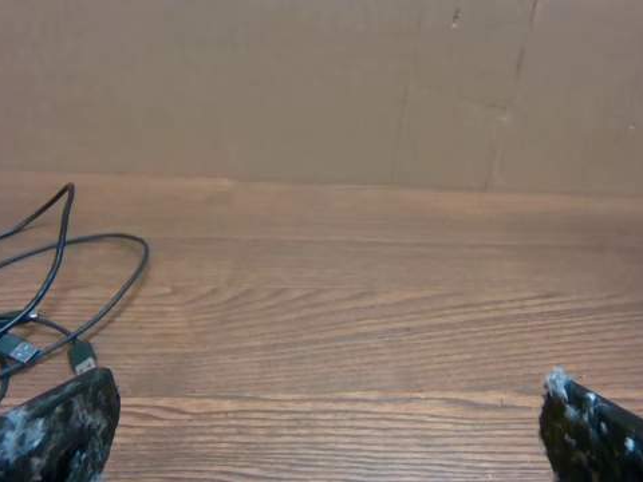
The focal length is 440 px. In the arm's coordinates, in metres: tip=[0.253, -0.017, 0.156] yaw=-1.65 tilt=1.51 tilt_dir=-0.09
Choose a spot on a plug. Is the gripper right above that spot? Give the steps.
Plug: pixel (83, 356)
Where the gripper would land: below the image
Gap right in the image ≈ -0.160 m
Gap up in the image ≈ 0.153 m
Image right, in the arm's axes = (cos(yaw), sin(yaw)) = (cos(-1.65), sin(-1.65)) = (-0.079, -0.997)
Image up, in the arm's axes = (-sin(yaw), cos(yaw)) = (0.997, -0.079)
Move = gap right × image right + gap up × image up = -0.160 × (-0.079, -0.997) + 0.153 × (0.997, -0.079) = (0.165, 0.147) m
New position = tip + move = (0.253, -0.017) + (0.165, 0.147) = (0.418, 0.130) m
Distance to move = √(0.165² + 0.147²) = 0.221 m
Lined up (within 0.02 m)? 0.221 ≥ 0.02, so no
